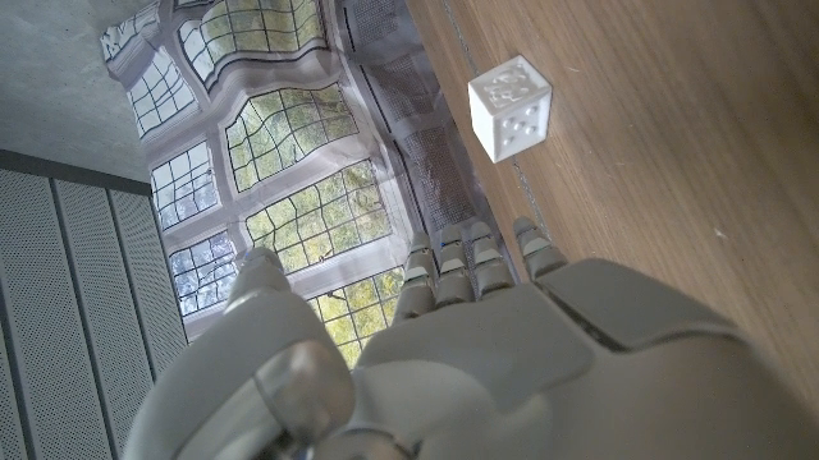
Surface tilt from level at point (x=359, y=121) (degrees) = 71
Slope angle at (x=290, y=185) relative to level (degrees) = 82
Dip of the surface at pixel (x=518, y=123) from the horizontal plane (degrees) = 87
